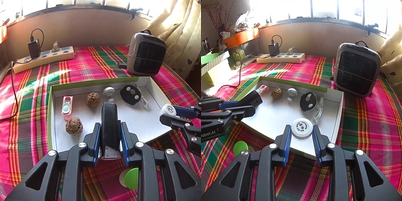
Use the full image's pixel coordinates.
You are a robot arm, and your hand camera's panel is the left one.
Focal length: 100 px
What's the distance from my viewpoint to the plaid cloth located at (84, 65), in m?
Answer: 0.303 meters
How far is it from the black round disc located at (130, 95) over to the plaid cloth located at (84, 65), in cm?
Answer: 18.3 centimeters
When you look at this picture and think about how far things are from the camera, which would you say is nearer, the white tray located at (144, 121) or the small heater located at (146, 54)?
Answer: the white tray
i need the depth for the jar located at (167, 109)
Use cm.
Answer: 14.3 centimeters
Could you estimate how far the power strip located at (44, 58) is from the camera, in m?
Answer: 0.278 meters
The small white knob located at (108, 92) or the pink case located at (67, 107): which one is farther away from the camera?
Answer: the small white knob
